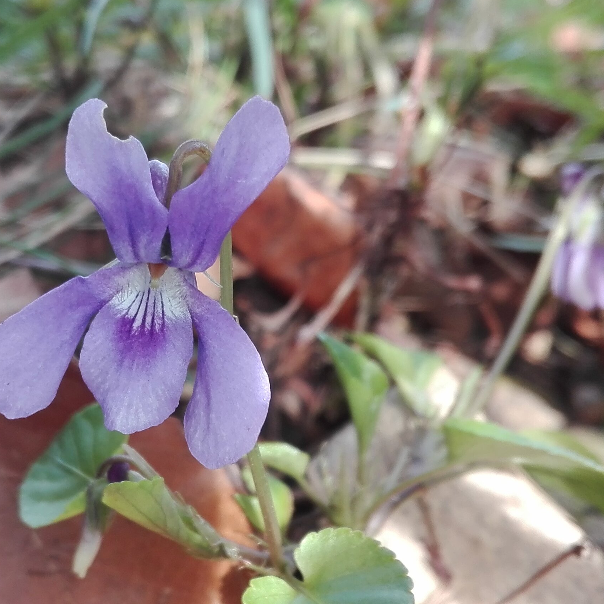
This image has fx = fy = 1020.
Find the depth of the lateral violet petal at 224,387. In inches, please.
2.3 inches.
